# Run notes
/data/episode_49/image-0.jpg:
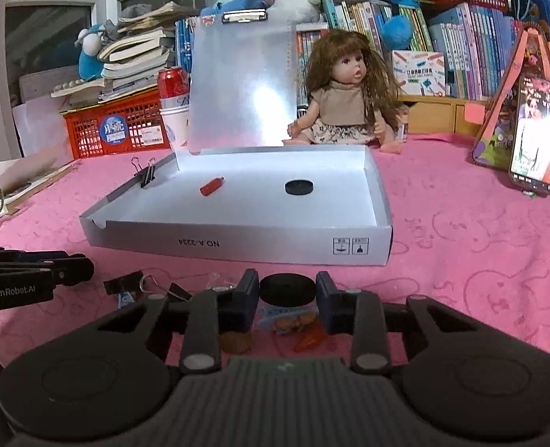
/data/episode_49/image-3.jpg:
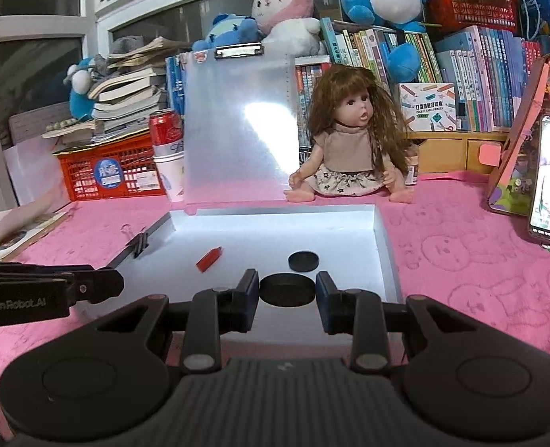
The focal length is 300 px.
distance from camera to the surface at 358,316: 7.9 cm
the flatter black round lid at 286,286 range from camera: 15.1 cm
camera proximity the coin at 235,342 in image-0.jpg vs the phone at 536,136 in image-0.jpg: the coin
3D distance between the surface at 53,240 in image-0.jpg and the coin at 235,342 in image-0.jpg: 29.4 cm
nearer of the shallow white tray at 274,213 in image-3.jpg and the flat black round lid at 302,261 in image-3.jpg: the flat black round lid
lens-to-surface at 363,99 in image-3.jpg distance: 43.8 cm
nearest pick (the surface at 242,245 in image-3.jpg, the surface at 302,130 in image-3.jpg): the surface at 242,245 in image-3.jpg
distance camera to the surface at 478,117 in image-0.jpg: 38.9 cm
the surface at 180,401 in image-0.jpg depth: 4.6 cm
